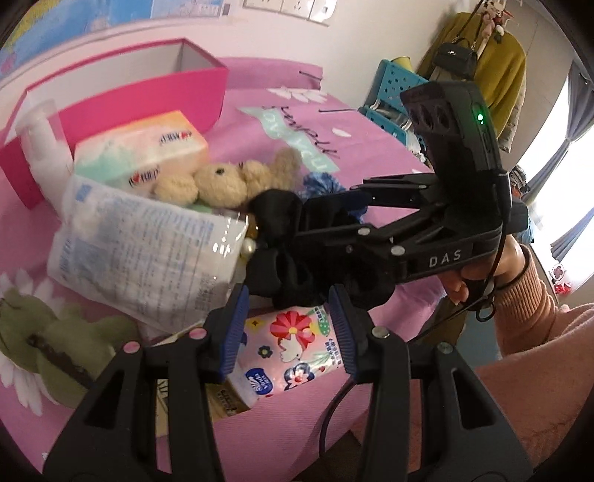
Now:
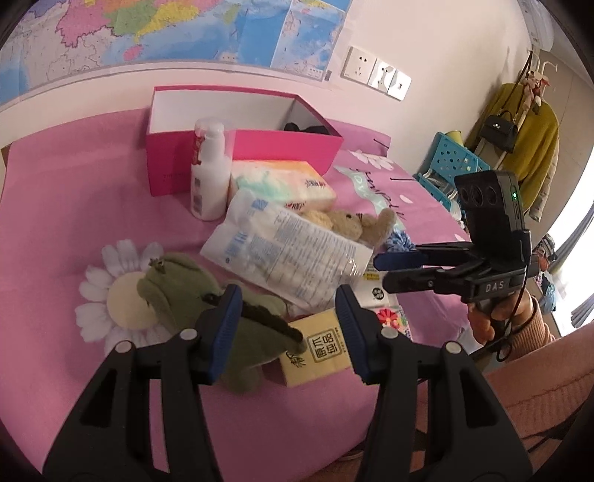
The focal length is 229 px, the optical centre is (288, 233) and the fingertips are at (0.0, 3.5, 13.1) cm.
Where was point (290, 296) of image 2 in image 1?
[136, 313]
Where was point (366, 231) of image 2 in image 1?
[252, 187]
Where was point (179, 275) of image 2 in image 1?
[7, 317]
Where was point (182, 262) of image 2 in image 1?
[9, 300]
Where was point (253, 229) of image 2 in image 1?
[75, 231]
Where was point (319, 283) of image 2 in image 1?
[161, 293]
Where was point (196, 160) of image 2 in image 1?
[27, 163]
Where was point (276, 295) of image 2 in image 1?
[122, 313]
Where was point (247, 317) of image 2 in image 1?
[57, 365]
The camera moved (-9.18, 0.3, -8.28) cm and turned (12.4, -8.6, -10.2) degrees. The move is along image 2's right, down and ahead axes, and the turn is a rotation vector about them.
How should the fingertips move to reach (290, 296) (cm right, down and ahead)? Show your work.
Same point in image 1: (136, 313)
Lens distortion: too large to triangulate
Estimated depth ≈ 19.8 cm
Right of the camera ≈ 0.2 cm
Down from the camera ≈ 5.6 cm
Offset = (right, down, depth) - fingertips = (0.2, 5.6, 19.8) - (0.0, 3.5, 13.1) = (0.2, 2.1, 6.7) cm
Between the fingers? no
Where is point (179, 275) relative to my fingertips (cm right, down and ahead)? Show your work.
Same point in image 1: (7, 317)
Lens distortion: too large to triangulate
Estimated depth ≈ 14.1 cm
Right of the camera ≈ -7.4 cm
Down from the camera ≈ 2.9 cm
Offset = (right, down, depth) - fingertips = (-7.4, 2.9, 14.1) - (0.0, 3.5, 13.1) = (-7.4, -0.6, 1.0) cm
Between the fingers? no
